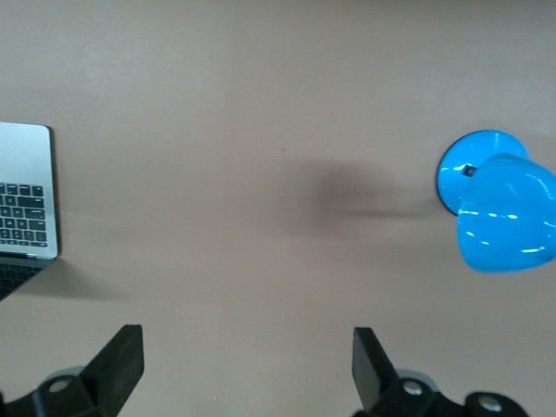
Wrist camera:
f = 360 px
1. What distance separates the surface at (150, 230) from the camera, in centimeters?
57.1 cm.
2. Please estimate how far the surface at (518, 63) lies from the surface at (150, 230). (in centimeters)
Roughly 60.7 cm in a straight line.
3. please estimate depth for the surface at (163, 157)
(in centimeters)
It's roughly 54.2 cm from the lens.
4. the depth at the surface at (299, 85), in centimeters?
Roughly 52.0 cm.
